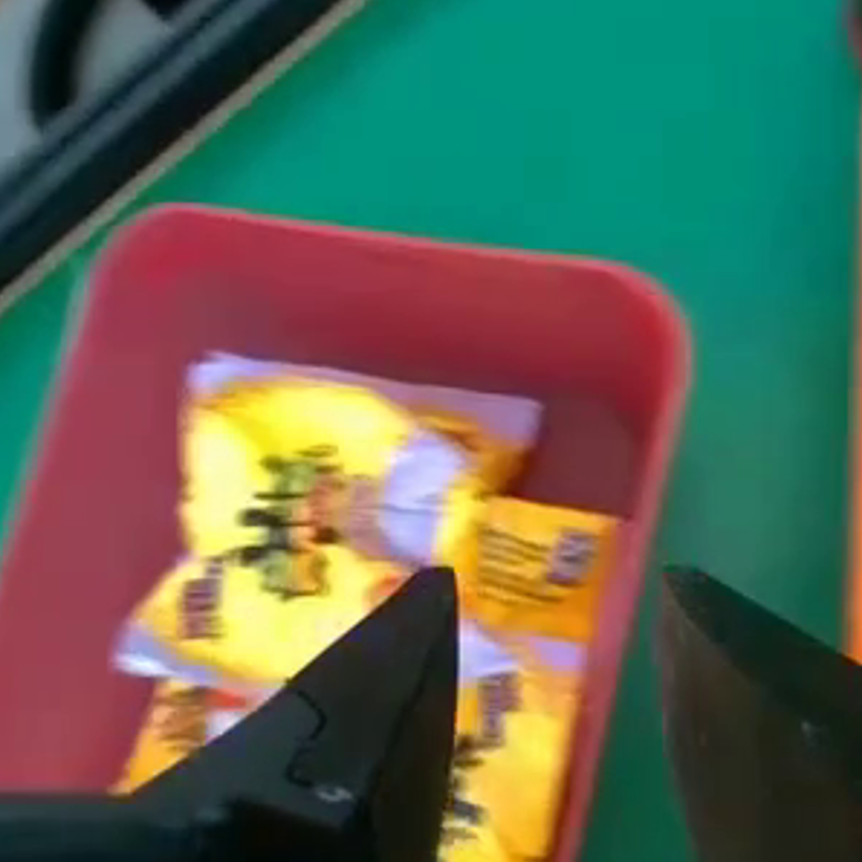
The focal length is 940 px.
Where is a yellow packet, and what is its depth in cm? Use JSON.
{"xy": [536, 551], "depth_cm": 19.1}
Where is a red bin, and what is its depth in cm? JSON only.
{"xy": [551, 328], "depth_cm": 19.6}
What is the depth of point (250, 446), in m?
0.202
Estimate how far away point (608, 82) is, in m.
0.256
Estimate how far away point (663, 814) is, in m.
0.212
